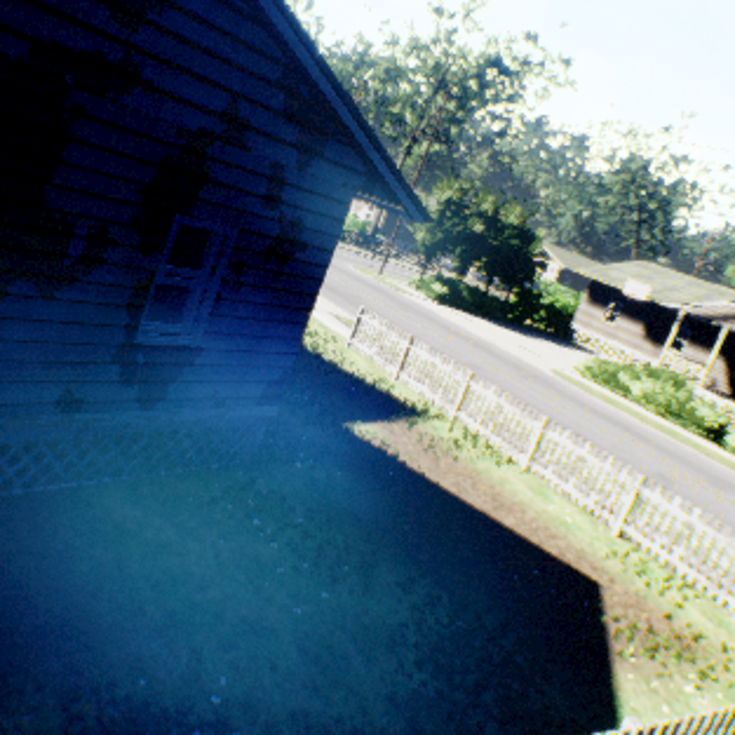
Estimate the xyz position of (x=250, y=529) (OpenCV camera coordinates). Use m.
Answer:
(-1.52, 2.01, 9.69)

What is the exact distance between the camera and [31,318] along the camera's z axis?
7.43 m

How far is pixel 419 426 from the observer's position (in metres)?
17.2

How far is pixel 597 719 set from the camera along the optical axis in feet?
28.6

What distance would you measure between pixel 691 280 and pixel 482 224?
15.7 m

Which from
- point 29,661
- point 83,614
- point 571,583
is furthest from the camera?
point 571,583

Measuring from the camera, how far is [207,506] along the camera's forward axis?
9.83m

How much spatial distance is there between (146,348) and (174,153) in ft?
7.71

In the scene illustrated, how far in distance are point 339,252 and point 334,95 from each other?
1709 inches

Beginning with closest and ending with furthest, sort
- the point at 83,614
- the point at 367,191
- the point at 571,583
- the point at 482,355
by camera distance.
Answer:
the point at 83,614
the point at 367,191
the point at 571,583
the point at 482,355

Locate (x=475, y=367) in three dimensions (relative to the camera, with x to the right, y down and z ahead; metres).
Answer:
(3.82, -0.12, 27.37)

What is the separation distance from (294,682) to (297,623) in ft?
3.06

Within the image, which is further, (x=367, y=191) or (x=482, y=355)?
(x=482, y=355)

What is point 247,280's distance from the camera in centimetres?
971

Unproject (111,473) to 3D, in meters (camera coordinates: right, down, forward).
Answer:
(-3.23, 1.29, 9.42)

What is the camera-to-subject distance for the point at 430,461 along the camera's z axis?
49.6 ft

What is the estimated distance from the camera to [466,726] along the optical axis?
7.67 meters

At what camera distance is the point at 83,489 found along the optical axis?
9.02m

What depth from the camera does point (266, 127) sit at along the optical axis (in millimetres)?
8795

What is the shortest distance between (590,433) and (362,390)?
890cm

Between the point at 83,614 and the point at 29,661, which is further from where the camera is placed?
the point at 83,614

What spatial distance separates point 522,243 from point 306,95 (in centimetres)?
4017

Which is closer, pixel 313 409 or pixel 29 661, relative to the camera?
pixel 29 661
